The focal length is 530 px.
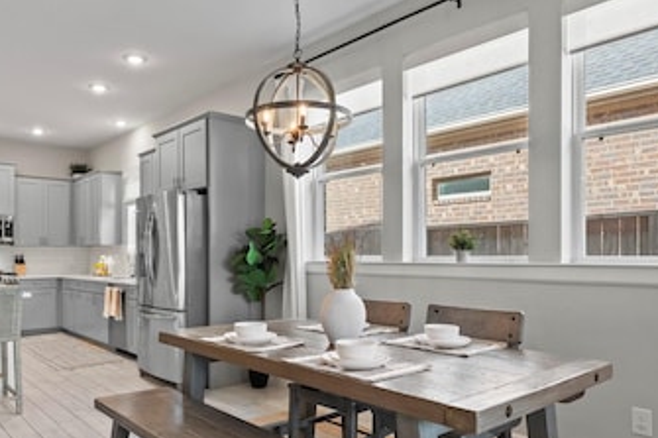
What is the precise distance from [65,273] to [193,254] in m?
4.41

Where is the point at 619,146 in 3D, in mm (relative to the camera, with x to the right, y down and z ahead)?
(1503, -364, 3004)

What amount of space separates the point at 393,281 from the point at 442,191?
71cm

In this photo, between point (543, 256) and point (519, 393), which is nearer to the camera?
point (519, 393)

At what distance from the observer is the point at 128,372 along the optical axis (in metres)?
4.91

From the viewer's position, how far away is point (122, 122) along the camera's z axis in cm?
684

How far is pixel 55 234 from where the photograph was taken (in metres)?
7.57

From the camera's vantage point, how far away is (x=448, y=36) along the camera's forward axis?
11.9ft

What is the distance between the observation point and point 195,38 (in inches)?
171

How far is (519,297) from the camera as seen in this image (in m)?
3.13

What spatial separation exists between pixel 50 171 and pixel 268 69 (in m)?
4.88

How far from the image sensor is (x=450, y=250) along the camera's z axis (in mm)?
3688

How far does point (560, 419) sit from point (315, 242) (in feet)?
7.63

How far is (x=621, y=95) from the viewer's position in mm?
3015

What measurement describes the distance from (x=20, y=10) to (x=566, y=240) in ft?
12.9

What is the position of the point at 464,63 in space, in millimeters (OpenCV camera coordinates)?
(864, -1002, 3698)

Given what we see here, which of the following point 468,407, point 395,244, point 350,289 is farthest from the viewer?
point 395,244

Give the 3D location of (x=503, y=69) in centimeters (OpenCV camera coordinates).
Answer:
(105, -90, 350)

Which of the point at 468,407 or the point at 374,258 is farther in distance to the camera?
the point at 374,258

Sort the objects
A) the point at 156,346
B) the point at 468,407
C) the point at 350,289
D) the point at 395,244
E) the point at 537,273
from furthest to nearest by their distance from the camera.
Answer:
the point at 156,346 > the point at 395,244 > the point at 537,273 > the point at 350,289 > the point at 468,407

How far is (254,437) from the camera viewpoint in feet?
6.49

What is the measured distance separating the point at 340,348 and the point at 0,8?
3.61 meters

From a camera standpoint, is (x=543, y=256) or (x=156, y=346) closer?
(x=543, y=256)
